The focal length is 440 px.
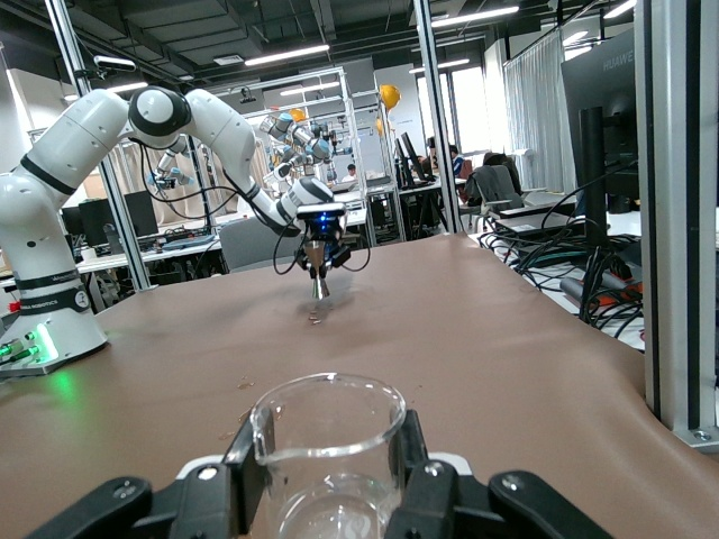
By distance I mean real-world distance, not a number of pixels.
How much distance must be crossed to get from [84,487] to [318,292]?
1.986 feet

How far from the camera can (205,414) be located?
601 millimetres

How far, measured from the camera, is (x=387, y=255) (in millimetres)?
1420

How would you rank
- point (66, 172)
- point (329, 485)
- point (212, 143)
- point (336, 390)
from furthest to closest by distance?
point (212, 143) → point (66, 172) → point (336, 390) → point (329, 485)

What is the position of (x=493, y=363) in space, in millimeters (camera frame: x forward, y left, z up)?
(591, -179, -125)

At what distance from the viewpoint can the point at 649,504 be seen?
1.079 feet

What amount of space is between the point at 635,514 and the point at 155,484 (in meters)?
0.454

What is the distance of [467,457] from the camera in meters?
0.421

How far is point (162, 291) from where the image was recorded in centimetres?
152.9

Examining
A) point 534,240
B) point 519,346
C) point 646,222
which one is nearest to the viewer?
point 646,222

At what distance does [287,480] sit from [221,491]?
34mm

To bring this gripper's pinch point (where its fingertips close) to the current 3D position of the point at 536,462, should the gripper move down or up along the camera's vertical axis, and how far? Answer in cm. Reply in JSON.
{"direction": "down", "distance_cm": 11.5}

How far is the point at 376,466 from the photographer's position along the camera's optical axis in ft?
0.443

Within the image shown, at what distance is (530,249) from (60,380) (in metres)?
1.053

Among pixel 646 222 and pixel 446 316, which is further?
pixel 446 316

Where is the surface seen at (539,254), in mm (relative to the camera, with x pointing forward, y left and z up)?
(1001, -410, 39)

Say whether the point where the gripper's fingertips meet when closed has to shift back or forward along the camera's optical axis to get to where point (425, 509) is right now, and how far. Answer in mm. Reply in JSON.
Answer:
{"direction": "back", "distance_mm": 70}

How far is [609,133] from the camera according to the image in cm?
88.4

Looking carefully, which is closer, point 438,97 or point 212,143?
point 212,143

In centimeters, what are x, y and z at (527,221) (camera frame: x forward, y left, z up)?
(129.7, -49.4, 14.8)

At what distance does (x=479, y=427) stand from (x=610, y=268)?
496 millimetres

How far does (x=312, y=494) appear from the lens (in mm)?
138

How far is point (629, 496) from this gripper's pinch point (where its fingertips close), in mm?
307

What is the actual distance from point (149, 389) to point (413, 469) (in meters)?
0.722

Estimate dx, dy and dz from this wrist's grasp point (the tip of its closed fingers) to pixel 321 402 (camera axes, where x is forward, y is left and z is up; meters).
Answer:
(0.004, 0.005, 0.009)

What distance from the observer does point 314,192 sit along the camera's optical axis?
1.023 m

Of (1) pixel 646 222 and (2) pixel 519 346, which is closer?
(1) pixel 646 222
